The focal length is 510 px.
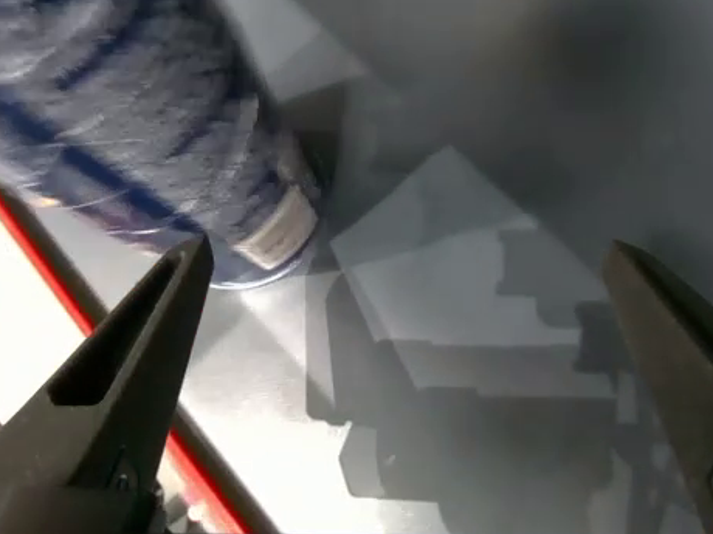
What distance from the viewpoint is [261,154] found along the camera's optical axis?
5.61 inches

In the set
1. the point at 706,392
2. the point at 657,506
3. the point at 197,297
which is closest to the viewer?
the point at 706,392

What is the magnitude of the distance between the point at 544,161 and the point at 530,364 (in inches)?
3.15

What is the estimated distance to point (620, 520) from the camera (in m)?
0.173

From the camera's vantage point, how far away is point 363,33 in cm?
21.7

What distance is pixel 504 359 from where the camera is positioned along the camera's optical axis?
7.38 inches

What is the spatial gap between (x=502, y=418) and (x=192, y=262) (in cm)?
12.6

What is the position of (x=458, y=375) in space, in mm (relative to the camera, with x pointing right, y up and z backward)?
(38, -40, -188)

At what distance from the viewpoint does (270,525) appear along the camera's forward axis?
183 millimetres

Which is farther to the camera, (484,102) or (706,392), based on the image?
(484,102)

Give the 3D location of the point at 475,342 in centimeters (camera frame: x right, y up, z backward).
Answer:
(4.4, -2.8, -19.0)

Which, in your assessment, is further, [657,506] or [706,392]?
[657,506]

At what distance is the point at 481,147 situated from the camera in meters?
0.204

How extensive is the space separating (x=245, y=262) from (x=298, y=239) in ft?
0.074

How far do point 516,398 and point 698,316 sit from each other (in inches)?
3.98

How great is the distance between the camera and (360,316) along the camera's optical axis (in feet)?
0.642

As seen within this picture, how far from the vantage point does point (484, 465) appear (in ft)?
0.593

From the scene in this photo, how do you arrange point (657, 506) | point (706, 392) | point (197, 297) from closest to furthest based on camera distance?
point (706, 392) → point (197, 297) → point (657, 506)

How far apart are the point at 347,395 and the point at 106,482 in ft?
0.399

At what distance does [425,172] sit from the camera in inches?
8.08

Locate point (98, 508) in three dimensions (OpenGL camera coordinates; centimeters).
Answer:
(-3.1, -2.9, -6.2)
